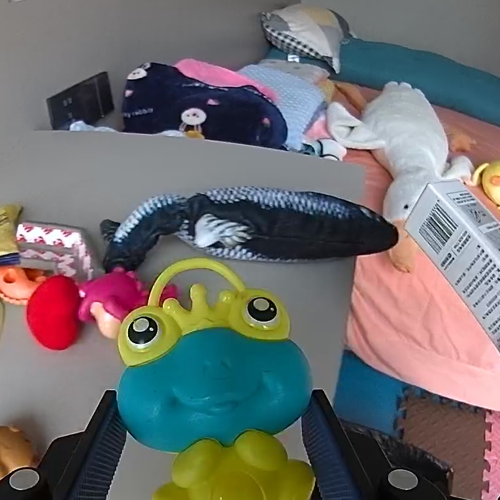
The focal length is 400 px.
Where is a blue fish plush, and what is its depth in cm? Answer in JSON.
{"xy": [254, 222], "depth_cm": 25.2}
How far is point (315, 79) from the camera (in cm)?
135.9
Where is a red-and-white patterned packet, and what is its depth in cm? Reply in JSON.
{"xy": [55, 245], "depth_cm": 29.3}
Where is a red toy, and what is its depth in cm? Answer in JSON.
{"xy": [51, 320], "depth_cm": 24.0}
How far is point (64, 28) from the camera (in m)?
0.516
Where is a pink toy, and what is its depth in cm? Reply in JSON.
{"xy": [110, 300], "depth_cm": 23.4}
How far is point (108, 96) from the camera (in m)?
0.687
